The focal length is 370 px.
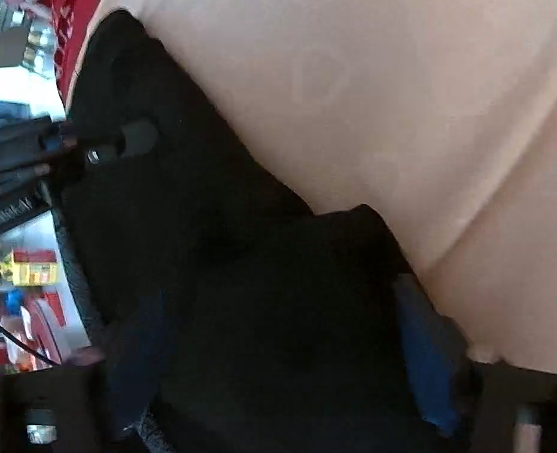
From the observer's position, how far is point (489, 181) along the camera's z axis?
118 millimetres

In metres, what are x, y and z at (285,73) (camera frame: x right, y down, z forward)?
(0.004, -0.080, 0.182)

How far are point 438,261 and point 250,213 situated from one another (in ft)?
0.26

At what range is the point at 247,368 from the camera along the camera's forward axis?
0.14m

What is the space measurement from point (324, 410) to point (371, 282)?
5.1 centimetres

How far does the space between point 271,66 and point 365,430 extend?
180 mm

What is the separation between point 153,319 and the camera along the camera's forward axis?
0.09m

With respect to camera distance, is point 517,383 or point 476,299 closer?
point 517,383

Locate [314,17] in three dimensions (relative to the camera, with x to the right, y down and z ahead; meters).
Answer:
(0.019, -0.109, 0.170)

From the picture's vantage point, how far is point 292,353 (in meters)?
0.13

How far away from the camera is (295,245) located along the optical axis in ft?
0.46

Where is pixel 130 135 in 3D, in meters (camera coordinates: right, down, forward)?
(-0.074, -0.044, 0.169)

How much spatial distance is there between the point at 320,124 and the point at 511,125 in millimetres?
88

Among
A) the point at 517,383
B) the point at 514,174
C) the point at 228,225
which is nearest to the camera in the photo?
the point at 517,383

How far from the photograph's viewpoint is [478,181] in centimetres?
12.1

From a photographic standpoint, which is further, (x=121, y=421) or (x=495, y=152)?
(x=495, y=152)

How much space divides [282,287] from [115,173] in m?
0.14

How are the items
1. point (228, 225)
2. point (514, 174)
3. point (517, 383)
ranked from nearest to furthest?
point (517, 383), point (514, 174), point (228, 225)

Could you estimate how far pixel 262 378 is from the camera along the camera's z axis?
0.451ft

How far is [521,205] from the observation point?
0.358 ft

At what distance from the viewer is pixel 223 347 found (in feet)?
0.48

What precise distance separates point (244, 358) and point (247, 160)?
91 millimetres

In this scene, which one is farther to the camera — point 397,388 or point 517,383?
point 397,388
